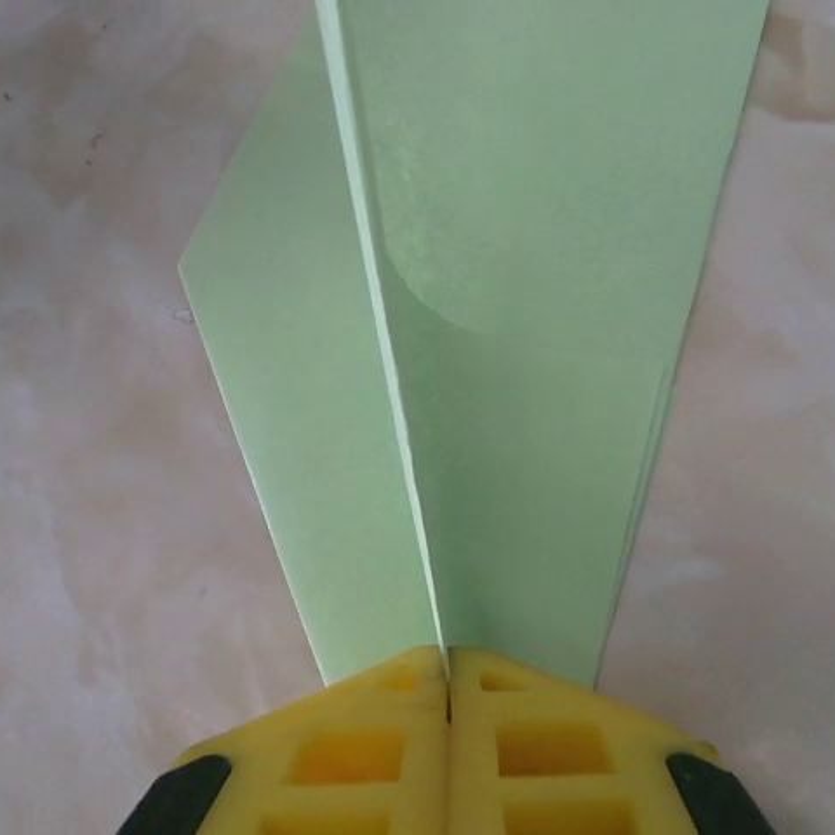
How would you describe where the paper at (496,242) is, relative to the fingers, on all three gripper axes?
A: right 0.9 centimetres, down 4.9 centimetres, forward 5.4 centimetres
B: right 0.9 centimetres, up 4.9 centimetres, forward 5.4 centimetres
B
